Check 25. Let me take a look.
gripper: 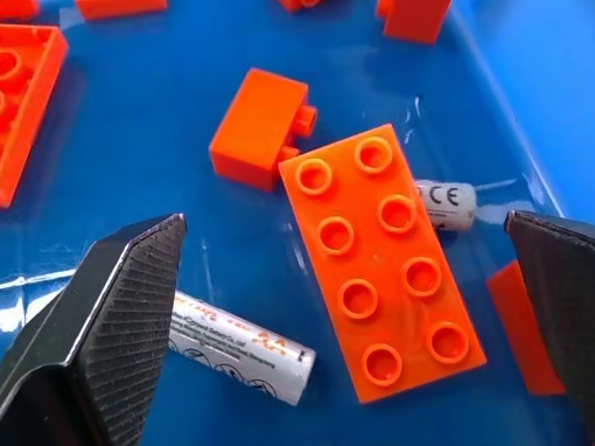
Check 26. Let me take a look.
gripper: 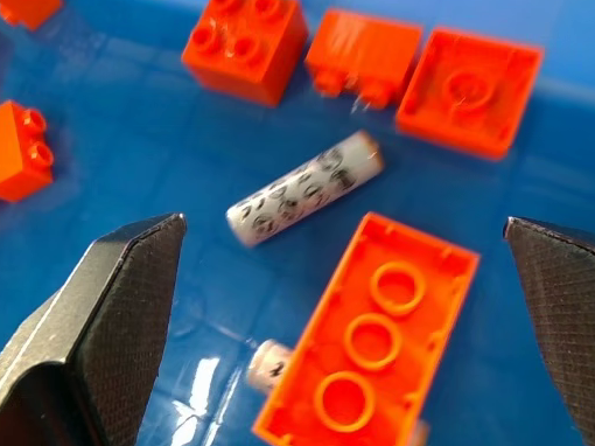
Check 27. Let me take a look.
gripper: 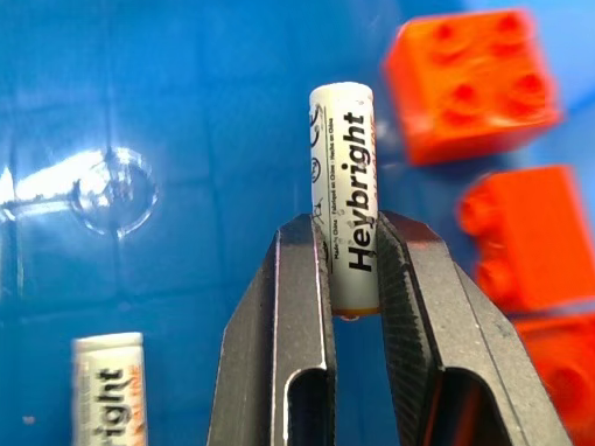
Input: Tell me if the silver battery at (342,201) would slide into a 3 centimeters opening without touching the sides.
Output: Yes
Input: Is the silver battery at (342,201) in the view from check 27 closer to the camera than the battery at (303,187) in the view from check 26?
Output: Yes
